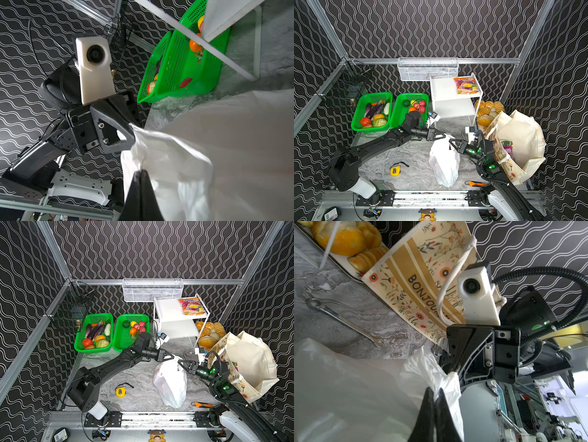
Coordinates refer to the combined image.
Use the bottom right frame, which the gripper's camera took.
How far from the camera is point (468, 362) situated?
13.5 cm

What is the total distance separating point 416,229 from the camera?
0.278m

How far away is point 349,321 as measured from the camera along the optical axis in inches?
11.55

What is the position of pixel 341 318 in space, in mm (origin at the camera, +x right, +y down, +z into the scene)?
(-236, -29, 282)

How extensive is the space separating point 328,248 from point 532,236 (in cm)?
59.4

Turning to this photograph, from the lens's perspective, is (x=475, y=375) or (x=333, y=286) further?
(x=333, y=286)

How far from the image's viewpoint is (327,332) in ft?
0.827

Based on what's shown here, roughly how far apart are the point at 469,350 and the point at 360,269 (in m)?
0.404

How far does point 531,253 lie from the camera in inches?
17.56

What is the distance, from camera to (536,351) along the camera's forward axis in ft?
1.007

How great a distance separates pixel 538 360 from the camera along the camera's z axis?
0.375 meters

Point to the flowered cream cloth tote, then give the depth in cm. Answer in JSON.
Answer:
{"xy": [415, 283], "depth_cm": 33.3}

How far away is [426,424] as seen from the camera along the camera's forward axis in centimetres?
6.6

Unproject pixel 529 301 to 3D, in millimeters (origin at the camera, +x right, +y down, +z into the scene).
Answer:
(140, -45, 200)

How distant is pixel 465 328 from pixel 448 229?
22.7 cm

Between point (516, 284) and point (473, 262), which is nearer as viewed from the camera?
point (473, 262)

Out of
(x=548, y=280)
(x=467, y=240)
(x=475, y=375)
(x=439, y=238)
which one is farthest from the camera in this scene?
(x=548, y=280)
